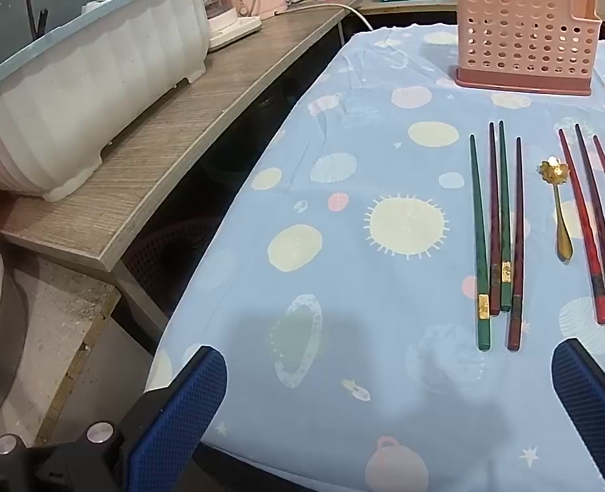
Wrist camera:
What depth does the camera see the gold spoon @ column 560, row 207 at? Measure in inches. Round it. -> Roughly 11 inches from the viewpoint.
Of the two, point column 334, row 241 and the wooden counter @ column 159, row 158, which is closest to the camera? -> Point column 334, row 241 sits closer.
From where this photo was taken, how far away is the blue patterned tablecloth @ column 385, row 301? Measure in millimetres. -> It's roughly 271 millimetres from the lens.
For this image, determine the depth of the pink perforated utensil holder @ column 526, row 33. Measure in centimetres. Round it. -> Depth: 37 centimetres.
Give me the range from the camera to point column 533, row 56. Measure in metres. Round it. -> Maybe 0.38 metres.
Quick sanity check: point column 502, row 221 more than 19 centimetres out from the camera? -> Yes
